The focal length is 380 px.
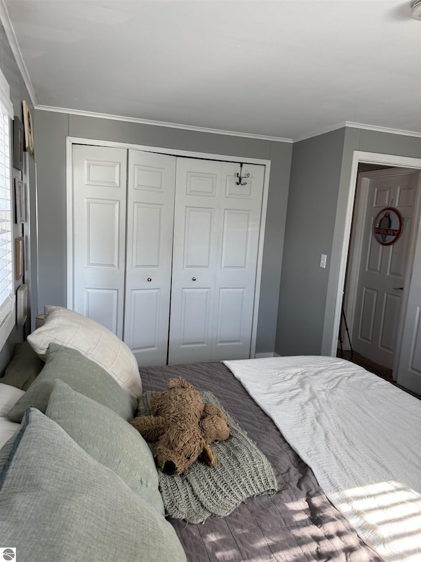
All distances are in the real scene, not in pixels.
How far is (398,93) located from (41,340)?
2.47 m

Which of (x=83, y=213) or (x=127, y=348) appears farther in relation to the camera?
(x=83, y=213)

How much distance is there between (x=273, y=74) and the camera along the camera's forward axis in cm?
218

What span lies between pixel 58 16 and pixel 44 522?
1.93 metres

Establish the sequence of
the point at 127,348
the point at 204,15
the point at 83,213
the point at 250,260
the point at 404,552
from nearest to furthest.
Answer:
the point at 404,552
the point at 204,15
the point at 127,348
the point at 83,213
the point at 250,260

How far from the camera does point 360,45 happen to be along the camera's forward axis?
1782 millimetres

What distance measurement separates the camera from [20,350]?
183cm

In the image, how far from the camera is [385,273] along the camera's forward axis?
4.24 metres

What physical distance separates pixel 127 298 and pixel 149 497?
2650 mm

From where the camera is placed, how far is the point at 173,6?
1.56m

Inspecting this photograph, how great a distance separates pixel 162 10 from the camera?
1589 mm

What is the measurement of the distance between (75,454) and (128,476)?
0.25 meters

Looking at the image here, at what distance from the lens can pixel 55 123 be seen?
3.19 meters

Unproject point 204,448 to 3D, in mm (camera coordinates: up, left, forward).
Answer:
(-586, 20, 1336)

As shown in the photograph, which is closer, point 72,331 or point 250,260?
point 72,331

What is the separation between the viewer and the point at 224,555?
1023mm

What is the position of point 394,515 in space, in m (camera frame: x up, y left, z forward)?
(-0.72, -0.57, 1.17)

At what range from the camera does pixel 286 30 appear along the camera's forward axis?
1.69 meters

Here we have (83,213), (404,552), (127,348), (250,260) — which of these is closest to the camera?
(404,552)

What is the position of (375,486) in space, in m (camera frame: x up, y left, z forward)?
(-0.70, -0.56, 1.30)

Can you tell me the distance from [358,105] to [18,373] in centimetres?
265

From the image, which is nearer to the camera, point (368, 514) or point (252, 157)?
point (368, 514)

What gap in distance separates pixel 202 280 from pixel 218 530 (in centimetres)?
286
